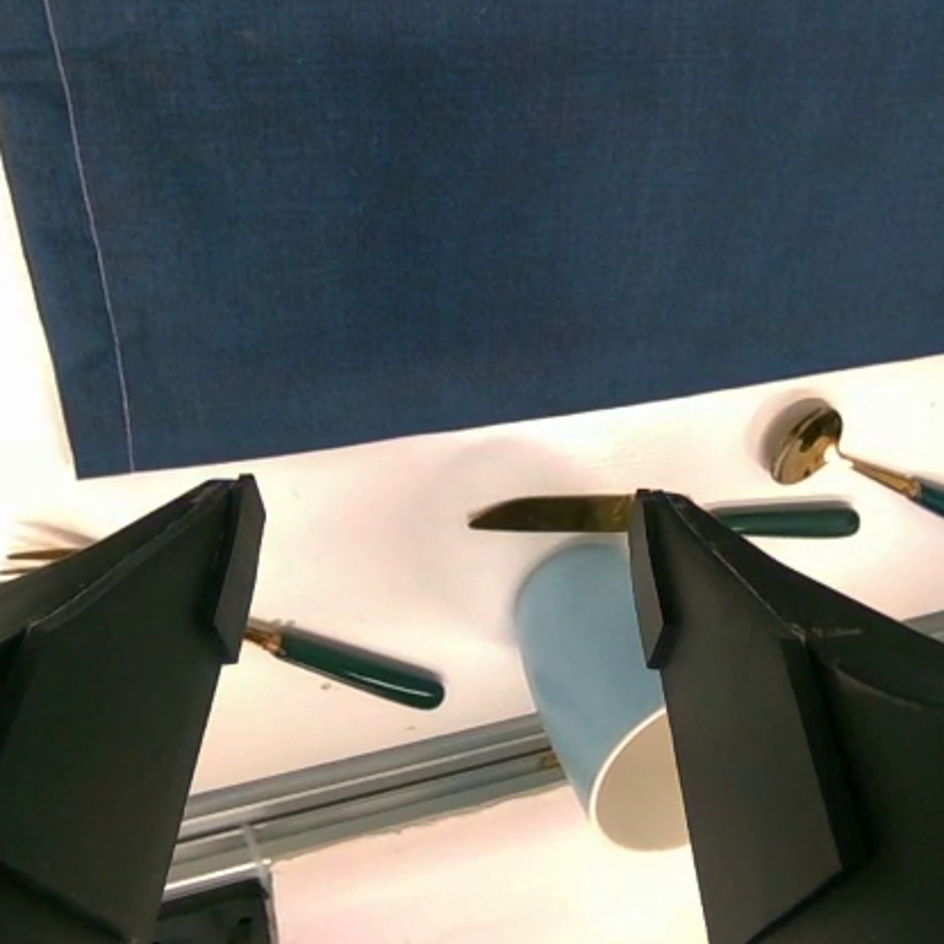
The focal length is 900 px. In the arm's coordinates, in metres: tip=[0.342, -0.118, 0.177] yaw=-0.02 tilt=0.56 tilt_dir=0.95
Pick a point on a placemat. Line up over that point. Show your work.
Placemat: at (547, 148)
Going straight down, the gripper lands at: (292, 260)
Gap right in the picture ≈ 0.087 m
Gap up in the picture ≈ 0.031 m
Picture right, in the arm's axes = (cos(yaw), sin(yaw)) = (cos(-0.02), sin(-0.02)) = (1.000, -0.020)
Picture up, in the arm's axes = (-sin(yaw), cos(yaw)) = (0.020, 1.000)
Move = gap right · picture right + gap up · picture up = 0.087 · (1.000, -0.020) + 0.031 · (0.020, 1.000) = (0.088, 0.029) m
Target = tip + move = (0.342, -0.118) + (0.088, 0.029) = (0.430, -0.089) m
Distance to move = √(0.088² + 0.029²) = 0.093 m
Lined up before the move (within 0.02 m)? 0.093 ≥ 0.02, so no
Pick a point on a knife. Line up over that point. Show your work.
Knife: at (553, 512)
Going straight down, the gripper lands at: (292, 260)
Gap right in the picture ≈ 0.098 m
Gap up in the picture ≈ -0.117 m
Picture right, in the arm's axes = (cos(yaw), sin(yaw)) = (cos(-0.02), sin(-0.02)) = (1.000, -0.020)
Picture up, in the arm's axes = (-sin(yaw), cos(yaw)) = (0.020, 1.000)
Move = gap right · picture right + gap up · picture up = 0.098 · (1.000, -0.020) + (-0.117) · (0.020, 1.000) = (0.096, -0.119) m
Target = tip + move = (0.342, -0.118) + (0.096, -0.119) = (0.438, -0.237) m
Distance to move = √(0.096² + (-0.119)²) = 0.153 m
Lined up before the move (within 0.02 m)? 0.153 ≥ 0.02, so no
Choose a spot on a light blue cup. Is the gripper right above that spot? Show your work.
Light blue cup: at (622, 685)
Going straight down, the gripper lands at: (292, 260)
Gap right in the picture ≈ 0.093 m
Gap up in the picture ≈ -0.142 m
Picture right, in the arm's axes = (cos(yaw), sin(yaw)) = (cos(-0.02), sin(-0.02)) = (1.000, -0.020)
Picture up, in the arm's axes = (-sin(yaw), cos(yaw)) = (0.020, 1.000)
Move = gap right · picture right + gap up · picture up = 0.093 · (1.000, -0.020) + (-0.142) · (0.020, 1.000) = (0.090, -0.144) m
Target = tip + move = (0.342, -0.118) + (0.090, -0.144) = (0.432, -0.262) m
Distance to move = √(0.090² + (-0.144)²) = 0.170 m
Lined up (within 0.02 m)? 0.170 ≥ 0.02, so no
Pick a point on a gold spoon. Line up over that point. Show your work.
Gold spoon: at (806, 444)
Going straight down, the gripper lands at: (292, 260)
Gap right in the picture ≈ 0.215 m
Gap up in the picture ≈ -0.101 m
Picture right, in the arm's axes = (cos(yaw), sin(yaw)) = (cos(-0.02), sin(-0.02)) = (1.000, -0.020)
Picture up, in the arm's axes = (-sin(yaw), cos(yaw)) = (0.020, 1.000)
Move = gap right · picture right + gap up · picture up = 0.215 · (1.000, -0.020) + (-0.101) · (0.020, 1.000) = (0.213, -0.105) m
Target = tip + move = (0.342, -0.118) + (0.213, -0.105) = (0.555, -0.223) m
Distance to move = √(0.213² + (-0.105)²) = 0.237 m
Lined up before the move (within 0.02 m)? 0.237 ≥ 0.02, so no
